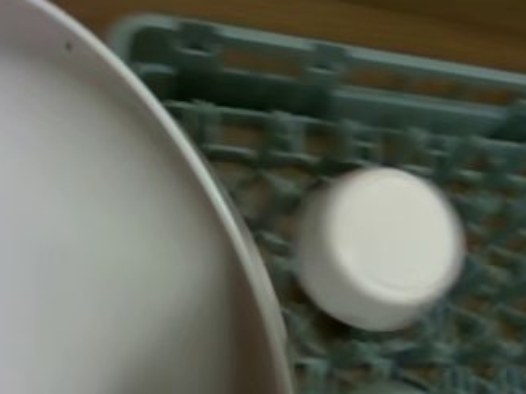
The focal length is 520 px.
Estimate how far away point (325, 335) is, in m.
0.390
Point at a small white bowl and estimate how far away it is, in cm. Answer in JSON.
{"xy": [382, 240], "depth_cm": 34.5}
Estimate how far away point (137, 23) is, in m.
0.343
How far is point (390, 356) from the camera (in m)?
0.405
